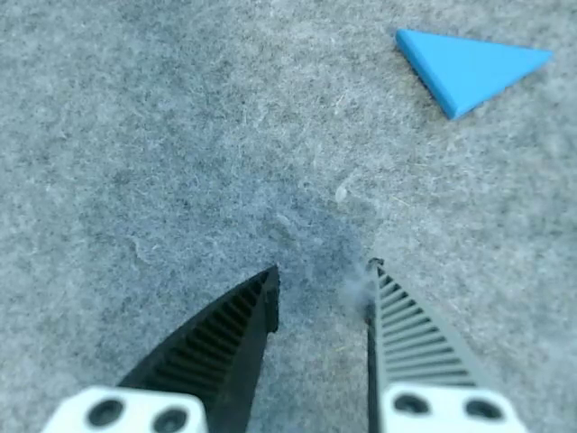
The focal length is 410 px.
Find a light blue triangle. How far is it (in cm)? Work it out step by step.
Location: (469, 68)
Opposite edges: (462, 115), (474, 40)
Span in pixels = sqrt((474 - 462)^2 + (115 - 40)^2) = 76 px
True span: about 2.4 cm
Distance from the camera = focal length * true span / span in pixels = 410 * 2.4 / 76 = 12.9 cm
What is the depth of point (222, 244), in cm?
14.0
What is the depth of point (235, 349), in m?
0.097
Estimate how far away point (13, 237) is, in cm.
15.0
